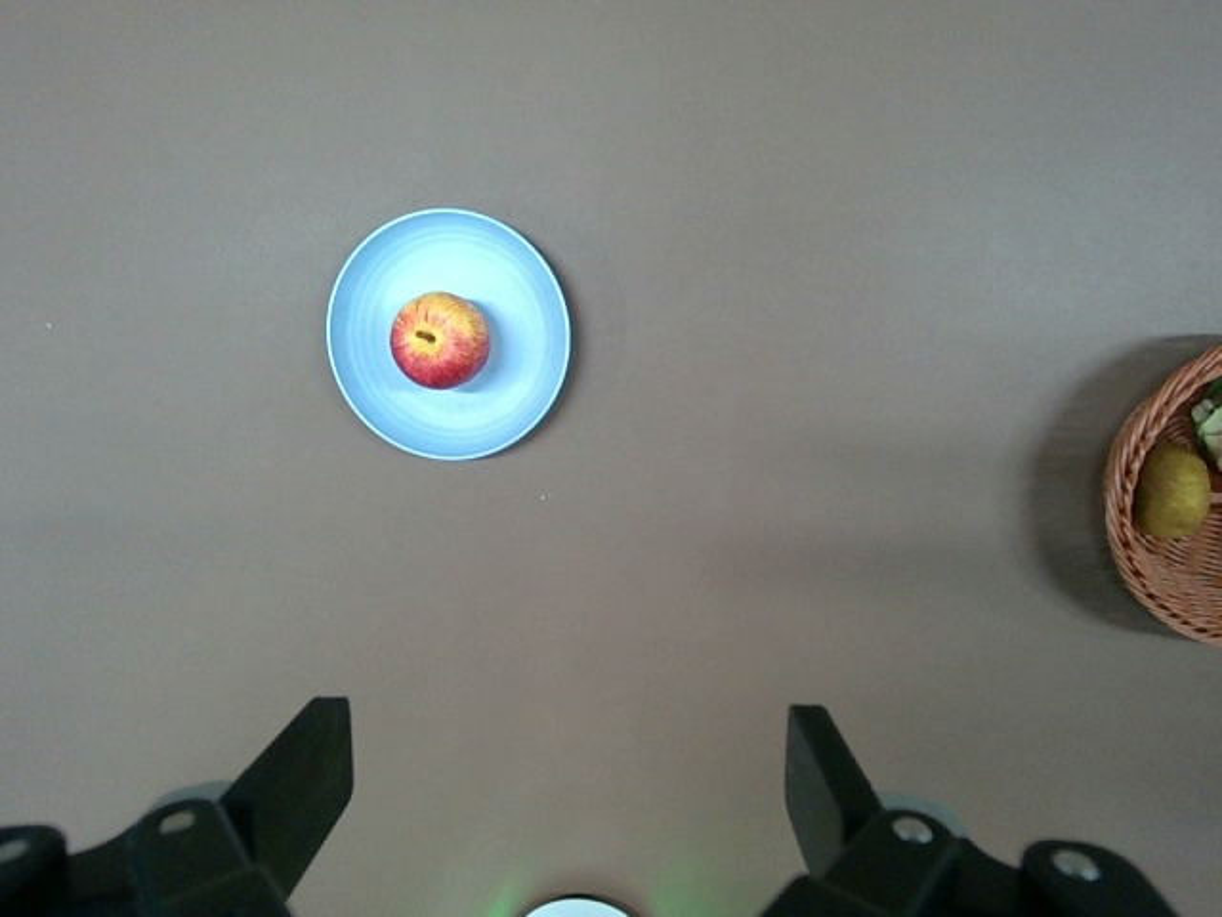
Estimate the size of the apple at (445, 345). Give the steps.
Physical span: about 7.2 cm
Edge pixels: (406, 306), (475, 375)
Apparent span = sqrt((475 - 406)^2 + (375 - 306)^2) = 98 px
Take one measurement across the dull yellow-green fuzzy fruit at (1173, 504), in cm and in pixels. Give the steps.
Physical span: about 6.9 cm
Edge pixels: (1173, 444), (1173, 537)
Apparent span = 537 - 444 = 93 px
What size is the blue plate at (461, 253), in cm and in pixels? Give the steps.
Physical span: about 19.9 cm
Edge pixels: (448, 209), (448, 459)
Apparent span = 459 - 209 = 250 px
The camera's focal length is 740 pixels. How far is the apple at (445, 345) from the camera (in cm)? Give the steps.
Distance = focal length * physical span / apparent span = 740 * 7.2 / 98 = 54.4 cm
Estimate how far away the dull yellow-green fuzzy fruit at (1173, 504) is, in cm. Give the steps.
Distance = focal length * physical span / apparent span = 740 * 6.9 / 93 = 54.9 cm
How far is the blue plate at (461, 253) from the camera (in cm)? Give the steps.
Distance = focal length * physical span / apparent span = 740 * 19.9 / 250 = 58.9 cm
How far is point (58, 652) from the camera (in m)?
0.683
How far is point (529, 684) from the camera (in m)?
0.661
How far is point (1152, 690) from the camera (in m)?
0.627
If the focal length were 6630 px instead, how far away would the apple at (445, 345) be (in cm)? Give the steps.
Distance = focal length * physical span / apparent span = 6630 * 7.2 / 98 = 487.1 cm
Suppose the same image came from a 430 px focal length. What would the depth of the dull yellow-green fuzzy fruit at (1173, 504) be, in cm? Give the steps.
Distance = focal length * physical span / apparent span = 430 * 6.9 / 93 = 31.9 cm
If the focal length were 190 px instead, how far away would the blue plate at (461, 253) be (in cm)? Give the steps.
Distance = focal length * physical span / apparent span = 190 * 19.9 / 250 = 15.1 cm
